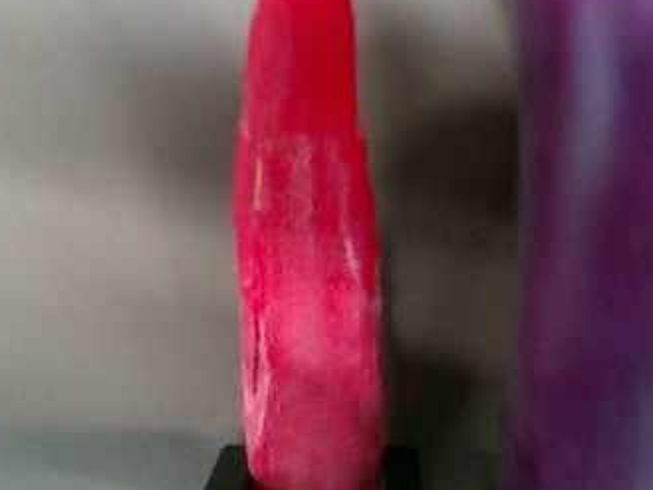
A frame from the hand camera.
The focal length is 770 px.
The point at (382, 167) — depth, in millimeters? 147 mm
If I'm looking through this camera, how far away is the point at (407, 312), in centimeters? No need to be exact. 16 cm
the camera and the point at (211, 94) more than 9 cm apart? yes
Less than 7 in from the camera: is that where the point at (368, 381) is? yes
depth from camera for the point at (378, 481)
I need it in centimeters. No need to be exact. 14 cm
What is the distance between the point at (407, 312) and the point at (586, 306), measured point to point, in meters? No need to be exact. 0.04 m
